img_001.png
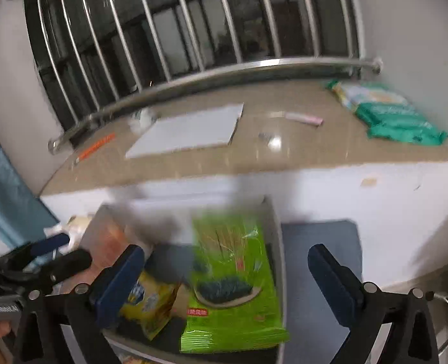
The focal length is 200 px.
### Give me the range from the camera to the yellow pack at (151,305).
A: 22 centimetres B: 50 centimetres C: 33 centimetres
A

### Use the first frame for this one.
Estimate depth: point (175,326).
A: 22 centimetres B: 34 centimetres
A

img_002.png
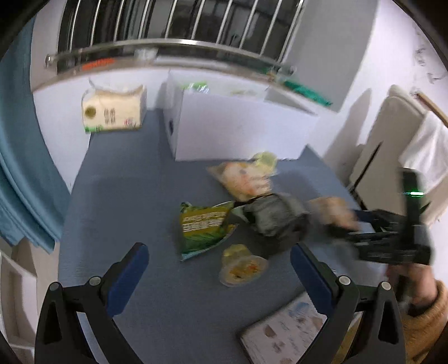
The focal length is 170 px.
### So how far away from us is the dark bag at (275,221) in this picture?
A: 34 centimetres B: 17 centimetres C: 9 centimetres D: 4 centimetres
B

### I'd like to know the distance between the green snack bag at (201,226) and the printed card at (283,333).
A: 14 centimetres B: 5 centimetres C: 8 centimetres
A

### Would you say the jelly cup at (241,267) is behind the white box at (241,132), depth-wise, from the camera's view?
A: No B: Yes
A

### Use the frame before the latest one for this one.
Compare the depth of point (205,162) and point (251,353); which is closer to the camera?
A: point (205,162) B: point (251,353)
B

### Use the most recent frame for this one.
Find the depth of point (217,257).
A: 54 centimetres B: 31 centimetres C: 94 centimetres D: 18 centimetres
D

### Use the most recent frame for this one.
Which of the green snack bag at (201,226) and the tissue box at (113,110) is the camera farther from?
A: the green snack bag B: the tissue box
B

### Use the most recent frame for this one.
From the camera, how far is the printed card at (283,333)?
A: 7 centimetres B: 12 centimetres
B

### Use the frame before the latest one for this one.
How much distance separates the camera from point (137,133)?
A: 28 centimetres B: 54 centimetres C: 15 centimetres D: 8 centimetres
B

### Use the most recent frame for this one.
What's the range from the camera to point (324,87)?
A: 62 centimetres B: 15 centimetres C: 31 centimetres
A

